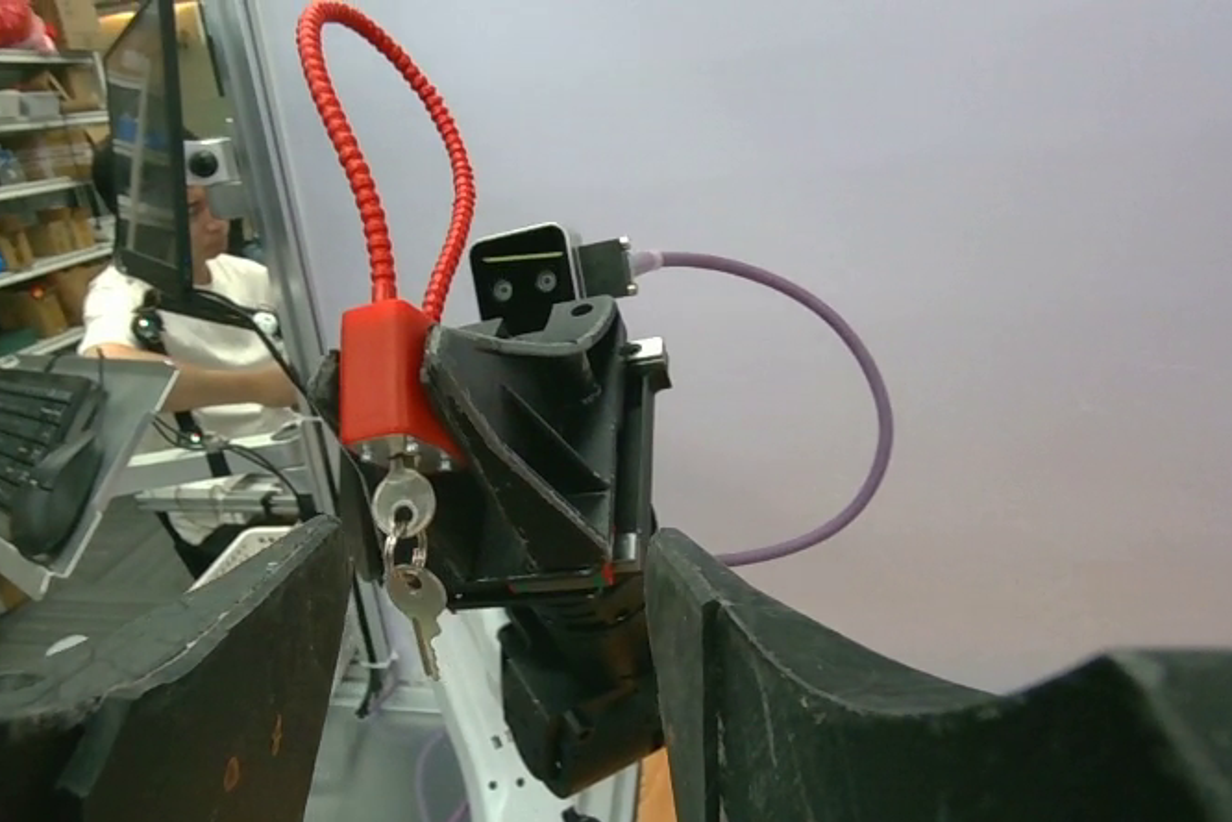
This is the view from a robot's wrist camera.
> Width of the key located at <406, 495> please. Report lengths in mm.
14
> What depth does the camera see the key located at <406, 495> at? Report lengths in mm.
176
